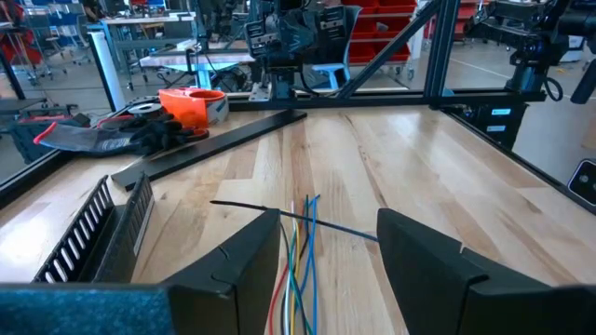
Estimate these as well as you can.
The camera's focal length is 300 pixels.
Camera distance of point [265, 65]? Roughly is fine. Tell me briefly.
The picture puts point [265, 65] at a depth of 67 centimetres.
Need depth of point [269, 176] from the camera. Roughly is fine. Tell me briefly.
The picture puts point [269, 176] at a depth of 45 centimetres.
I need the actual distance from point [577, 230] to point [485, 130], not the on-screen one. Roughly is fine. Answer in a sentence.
The segment joining point [577, 230] and point [485, 130] has a length of 50 centimetres.
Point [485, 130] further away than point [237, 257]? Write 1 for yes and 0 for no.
1
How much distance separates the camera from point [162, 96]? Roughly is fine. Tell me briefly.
By my estimate, point [162, 96] is 67 centimetres from the camera.
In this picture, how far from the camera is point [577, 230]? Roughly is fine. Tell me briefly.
The camera is separated from point [577, 230] by 33 centimetres.
